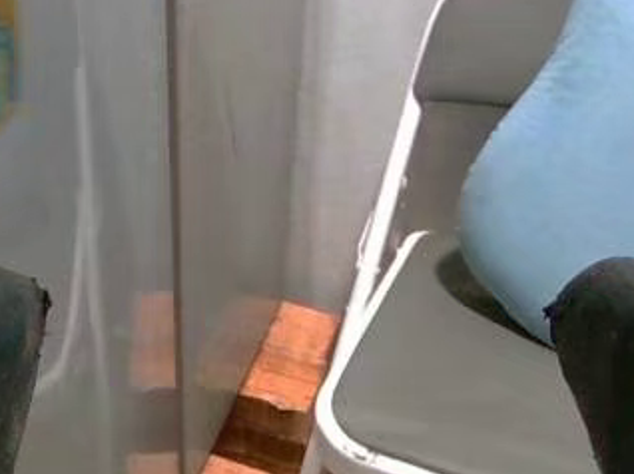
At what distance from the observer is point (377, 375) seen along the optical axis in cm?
74.1

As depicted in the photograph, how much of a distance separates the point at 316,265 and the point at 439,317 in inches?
12.60

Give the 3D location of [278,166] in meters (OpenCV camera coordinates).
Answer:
(-0.046, -0.081, 0.926)

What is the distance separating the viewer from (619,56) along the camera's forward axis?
0.723 m

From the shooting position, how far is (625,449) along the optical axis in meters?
0.090

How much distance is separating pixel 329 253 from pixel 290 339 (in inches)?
5.04

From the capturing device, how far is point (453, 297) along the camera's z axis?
83.5cm

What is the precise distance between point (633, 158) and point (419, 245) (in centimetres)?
25.4

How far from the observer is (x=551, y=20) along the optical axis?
783mm

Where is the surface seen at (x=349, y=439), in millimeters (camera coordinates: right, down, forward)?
(26, 168, 678)

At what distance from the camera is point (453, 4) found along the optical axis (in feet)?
2.676

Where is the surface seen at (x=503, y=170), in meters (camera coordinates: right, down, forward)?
(0.172, -0.063, 0.779)

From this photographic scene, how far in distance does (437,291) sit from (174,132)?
36.7 centimetres

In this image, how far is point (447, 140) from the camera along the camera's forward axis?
33.55 inches

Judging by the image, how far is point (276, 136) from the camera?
35.03 inches

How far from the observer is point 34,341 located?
0.096m

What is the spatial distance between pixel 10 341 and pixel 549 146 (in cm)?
71.7

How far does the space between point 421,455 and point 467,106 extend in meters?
0.353
